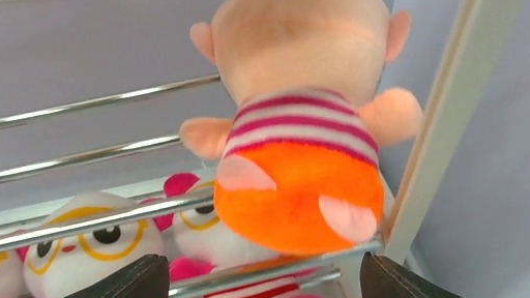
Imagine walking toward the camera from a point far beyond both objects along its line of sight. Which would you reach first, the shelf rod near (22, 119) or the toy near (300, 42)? The shelf rod
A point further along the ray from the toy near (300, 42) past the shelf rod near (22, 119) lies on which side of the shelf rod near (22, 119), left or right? Left
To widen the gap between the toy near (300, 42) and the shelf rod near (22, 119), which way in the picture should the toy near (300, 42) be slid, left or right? Right
